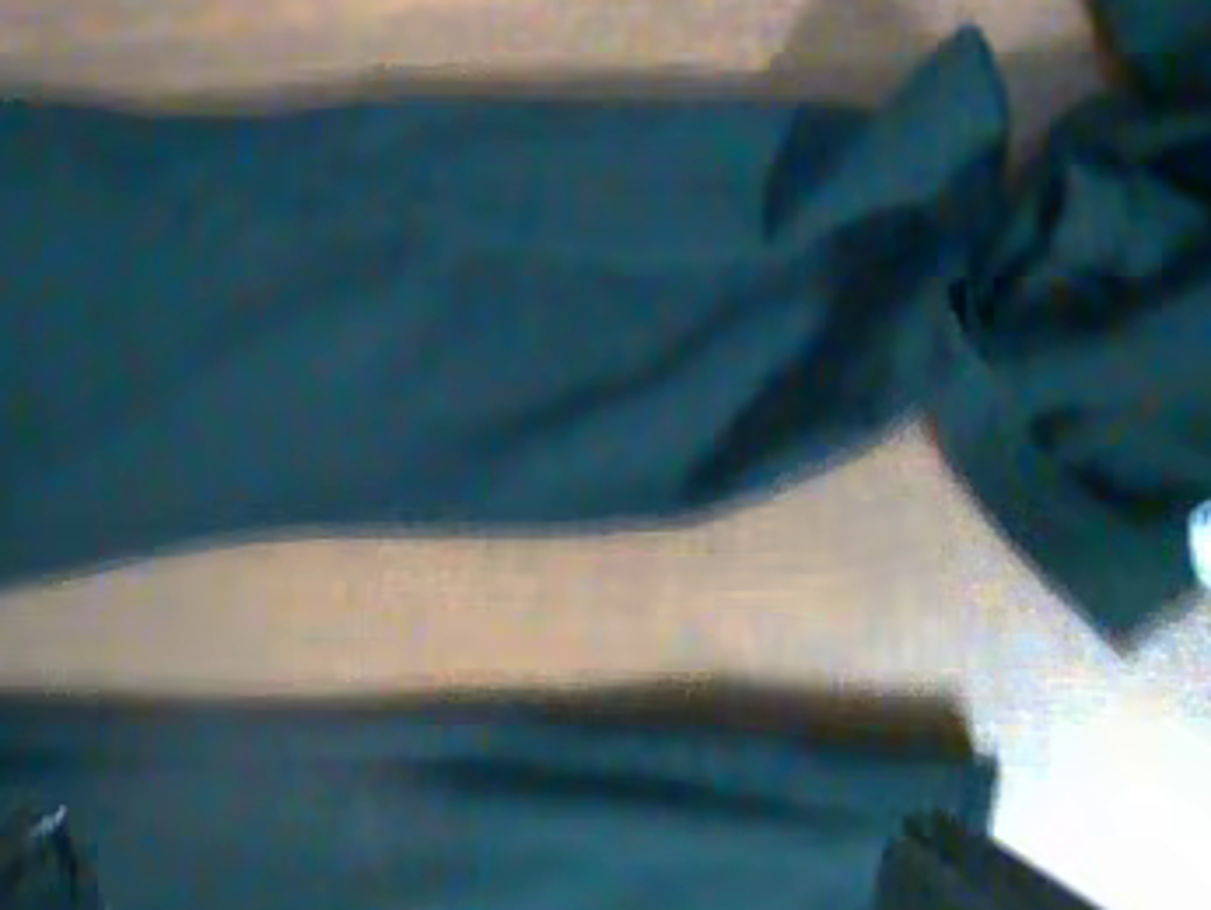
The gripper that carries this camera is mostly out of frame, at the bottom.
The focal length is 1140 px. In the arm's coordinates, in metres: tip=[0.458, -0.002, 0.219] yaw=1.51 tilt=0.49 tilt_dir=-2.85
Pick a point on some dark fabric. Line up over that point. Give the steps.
Dark fabric: pixel (484, 894)
Where the gripper would land: (627, 606)
Offset right in the image ≈ -0.039 m
Offset up in the image ≈ -0.082 m
Image right, in the arm's axes = (cos(yaw), sin(yaw)) = (cos(1.51), sin(1.51)) = (0.061, 0.998)
Image up, in the arm's axes = (-sin(yaw), cos(yaw)) = (-0.998, 0.061)
Move = offset right · image right + offset up · image up = -0.039 · (0.061, 0.998) + (-0.082) · (-0.998, 0.061) = (0.079, -0.044) m
New position = tip + move = (0.458, -0.002) + (0.079, -0.044) = (0.537, -0.046) m
Distance to move = √(0.079² + (-0.044)²) = 0.090 m
Already lined up (within 0.02 m)? 0.090 ≥ 0.02, so no
